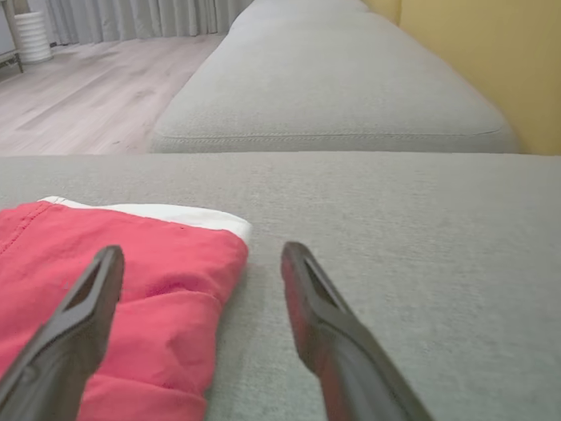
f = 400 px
Question: how far apart the garment seen at (32,278) and the surface at (61,235)
Measure in centimetres. Don't use digits.
Answer: Three centimetres.

Question: am i right that the surface at (548,23) is further from camera than the surface at (61,235)
Answer: Yes.

Question: Distance of the garment seen at (32,278) from the lens (centimetres)? Don't use digits.
Answer: Nineteen centimetres.

Question: Kindly provide the distance between the surface at (378,139) and the surface at (222,245). Measure in centimetres. Don't use digits.
Answer: Forty-two centimetres.

Question: From the camera's point of view, is the surface at (222,245) more than 10 centimetres away?
Answer: Yes.

Question: Could you check which is nearer to the camera, the surface at (203,314) or the surface at (378,139)?
Answer: The surface at (203,314).

Question: How far is the surface at (231,181) from me, looking through this camera (centimetres)? Don't use digits.
Answer: Thirty-seven centimetres.

Question: Estimate how far from the lens the surface at (319,286) is. Measure in centimetres. Don't use digits.
Answer: Nine centimetres.

